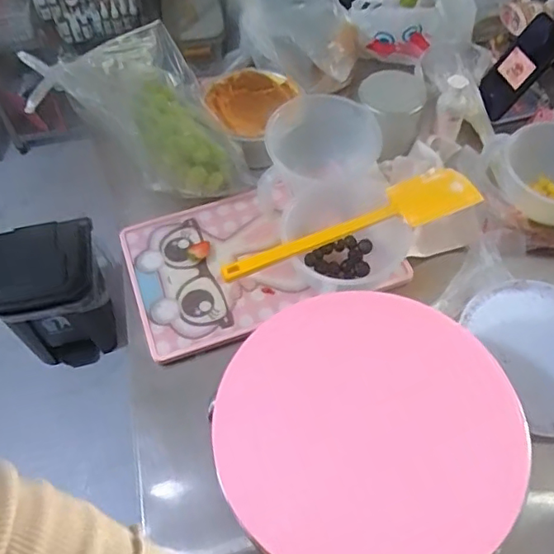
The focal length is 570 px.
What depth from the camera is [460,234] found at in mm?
786

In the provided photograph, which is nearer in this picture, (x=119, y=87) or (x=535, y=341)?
(x=535, y=341)

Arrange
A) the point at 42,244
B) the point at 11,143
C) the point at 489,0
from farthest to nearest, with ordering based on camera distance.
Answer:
the point at 11,143 → the point at 42,244 → the point at 489,0

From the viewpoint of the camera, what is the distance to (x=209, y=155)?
82.8cm

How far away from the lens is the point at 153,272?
779 mm

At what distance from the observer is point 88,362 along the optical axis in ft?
4.933

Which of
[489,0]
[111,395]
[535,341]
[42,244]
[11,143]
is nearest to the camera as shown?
[535,341]

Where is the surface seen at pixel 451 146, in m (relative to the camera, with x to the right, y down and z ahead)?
(0.265, -0.198, 0.872)

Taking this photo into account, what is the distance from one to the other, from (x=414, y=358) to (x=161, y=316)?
0.324 meters

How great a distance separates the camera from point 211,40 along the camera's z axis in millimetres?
1903

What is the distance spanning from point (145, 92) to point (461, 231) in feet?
1.591

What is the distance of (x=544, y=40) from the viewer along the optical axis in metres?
0.988

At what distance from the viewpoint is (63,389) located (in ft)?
5.026

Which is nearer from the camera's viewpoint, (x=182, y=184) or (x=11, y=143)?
(x=182, y=184)

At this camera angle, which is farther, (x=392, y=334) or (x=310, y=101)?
(x=310, y=101)

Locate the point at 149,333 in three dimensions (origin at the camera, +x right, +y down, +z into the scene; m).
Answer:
(-0.157, 0.069, 0.705)

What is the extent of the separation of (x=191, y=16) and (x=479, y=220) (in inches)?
56.21

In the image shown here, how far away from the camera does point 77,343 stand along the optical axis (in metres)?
1.460

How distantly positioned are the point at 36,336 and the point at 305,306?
1020 mm

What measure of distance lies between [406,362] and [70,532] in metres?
0.359

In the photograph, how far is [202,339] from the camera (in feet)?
2.349

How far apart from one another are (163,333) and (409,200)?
0.351 m

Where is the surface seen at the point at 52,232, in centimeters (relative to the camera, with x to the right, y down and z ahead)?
(-53.9, -10.7, 136.9)
